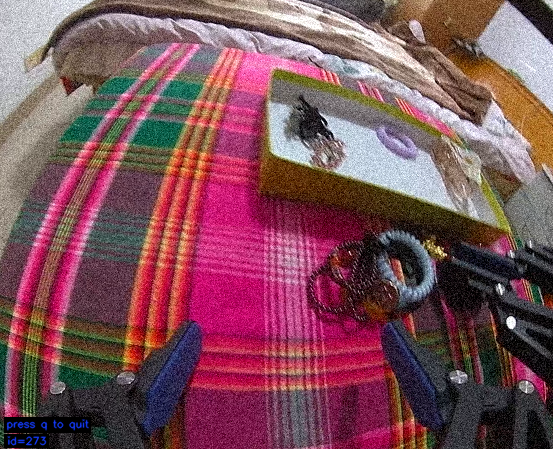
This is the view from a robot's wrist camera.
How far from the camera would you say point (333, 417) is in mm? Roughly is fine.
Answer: 107 mm
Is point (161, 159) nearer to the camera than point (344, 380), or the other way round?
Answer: Point (344, 380)
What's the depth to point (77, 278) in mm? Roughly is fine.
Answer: 110 mm
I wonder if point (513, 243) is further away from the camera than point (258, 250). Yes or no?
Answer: Yes
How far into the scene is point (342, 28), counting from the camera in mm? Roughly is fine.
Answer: 998 mm
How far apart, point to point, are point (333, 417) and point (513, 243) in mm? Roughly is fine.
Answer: 367 mm
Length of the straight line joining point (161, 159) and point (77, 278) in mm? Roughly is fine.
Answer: 98 mm
